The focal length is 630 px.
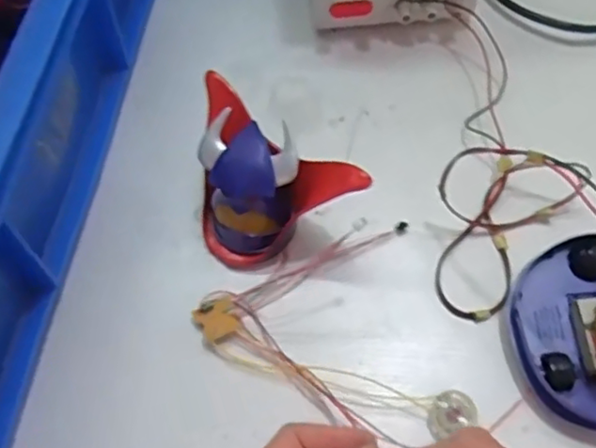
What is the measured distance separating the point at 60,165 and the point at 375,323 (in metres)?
0.221

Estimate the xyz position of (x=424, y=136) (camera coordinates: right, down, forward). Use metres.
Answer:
(0.091, -0.063, 0.457)

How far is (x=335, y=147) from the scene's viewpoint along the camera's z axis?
45.7 centimetres

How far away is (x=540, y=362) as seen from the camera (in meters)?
0.356

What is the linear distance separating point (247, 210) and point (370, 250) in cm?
8.7

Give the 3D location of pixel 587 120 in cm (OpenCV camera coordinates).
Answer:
(21.1, -7.6, 46.2)

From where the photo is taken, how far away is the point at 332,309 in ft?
1.289

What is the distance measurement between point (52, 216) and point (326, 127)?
200mm

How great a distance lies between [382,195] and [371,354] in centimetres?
11.3

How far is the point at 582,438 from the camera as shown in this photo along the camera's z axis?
35.4 cm

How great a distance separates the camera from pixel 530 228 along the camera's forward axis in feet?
1.368

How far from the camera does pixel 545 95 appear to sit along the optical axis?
18.85 inches

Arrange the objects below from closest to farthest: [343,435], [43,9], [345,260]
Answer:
[343,435] < [43,9] < [345,260]

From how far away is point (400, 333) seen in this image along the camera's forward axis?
0.389m

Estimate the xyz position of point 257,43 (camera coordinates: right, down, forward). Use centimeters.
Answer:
(-3.2, -14.2, 50.1)

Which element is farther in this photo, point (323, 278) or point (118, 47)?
point (118, 47)

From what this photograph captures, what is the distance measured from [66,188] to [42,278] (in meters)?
0.063

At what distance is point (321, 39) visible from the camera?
0.504 m

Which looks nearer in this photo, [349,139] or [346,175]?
[346,175]

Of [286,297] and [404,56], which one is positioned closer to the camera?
[286,297]

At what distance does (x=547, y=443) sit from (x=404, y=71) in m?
0.279

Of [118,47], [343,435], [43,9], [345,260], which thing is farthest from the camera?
[118,47]

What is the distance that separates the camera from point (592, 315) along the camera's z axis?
0.356 meters
